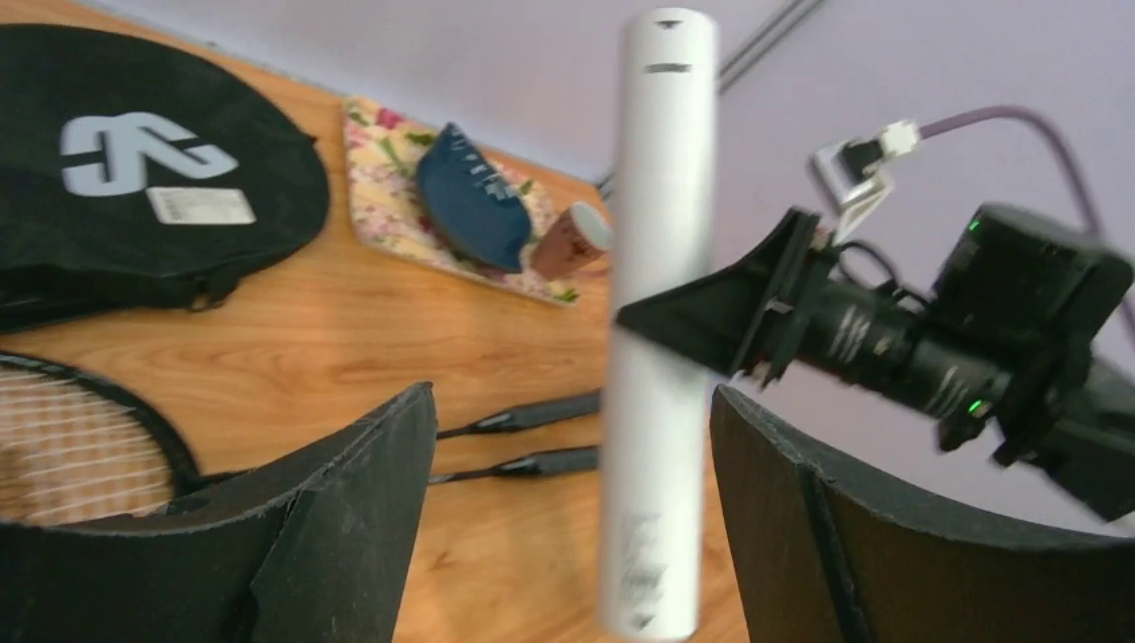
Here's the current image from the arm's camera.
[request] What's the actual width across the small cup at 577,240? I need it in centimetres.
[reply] I'd put it at 6.1 cm.
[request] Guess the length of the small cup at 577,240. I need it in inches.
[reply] Estimated 4.0 in.
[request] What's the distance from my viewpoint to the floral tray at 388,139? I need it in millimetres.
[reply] It's about 645 mm away.
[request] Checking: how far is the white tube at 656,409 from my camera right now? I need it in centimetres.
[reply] Somewhere near 34.7 cm.
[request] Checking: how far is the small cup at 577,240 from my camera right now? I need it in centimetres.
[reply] Close to 66.4 cm.
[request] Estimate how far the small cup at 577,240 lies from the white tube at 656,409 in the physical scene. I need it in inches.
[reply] 13.9 in
